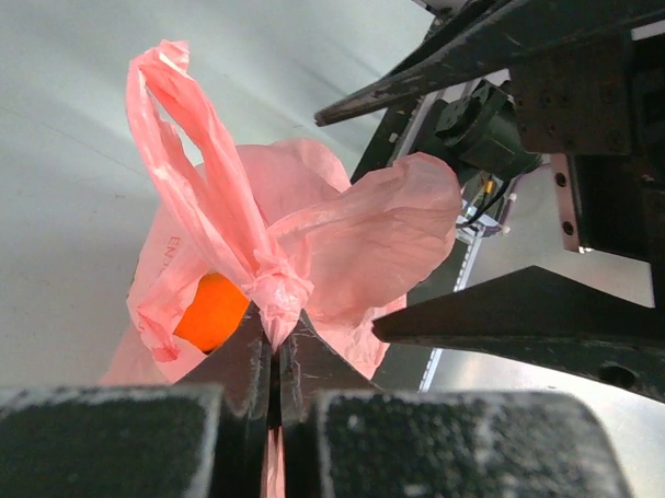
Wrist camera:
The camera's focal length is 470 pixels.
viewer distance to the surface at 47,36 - 44 centimetres
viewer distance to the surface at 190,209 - 11 centimetres
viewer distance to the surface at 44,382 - 35 centimetres
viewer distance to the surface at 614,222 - 18 centimetres
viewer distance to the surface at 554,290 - 18 centimetres
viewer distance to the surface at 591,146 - 16 centimetres
